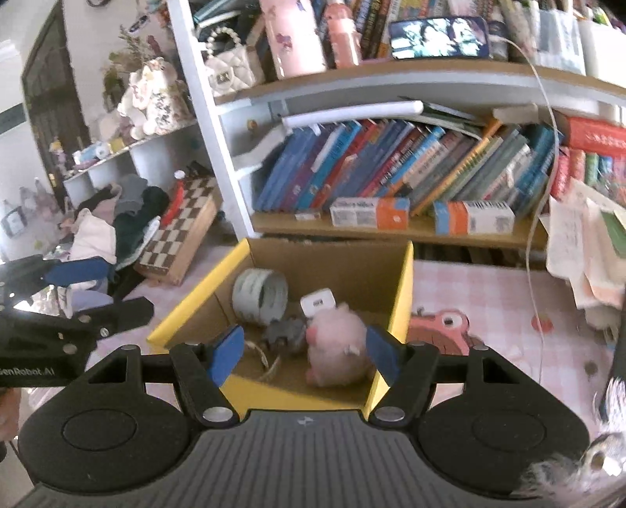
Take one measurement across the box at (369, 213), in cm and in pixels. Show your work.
True size ≈ 5.6 cm
Endpoints: (369, 197), (369, 227)
Size in the image = 227 - 197 = 30 px
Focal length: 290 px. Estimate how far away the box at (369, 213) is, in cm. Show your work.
Distance = focal length × true size / size in the image = 290 × 5.6 / 30 = 54.1 cm
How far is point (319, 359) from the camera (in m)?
0.289
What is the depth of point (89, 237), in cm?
54.7
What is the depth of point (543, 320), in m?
0.296
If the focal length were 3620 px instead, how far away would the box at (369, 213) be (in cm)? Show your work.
Distance = focal length × true size / size in the image = 3620 × 5.6 / 30 = 675.7 cm
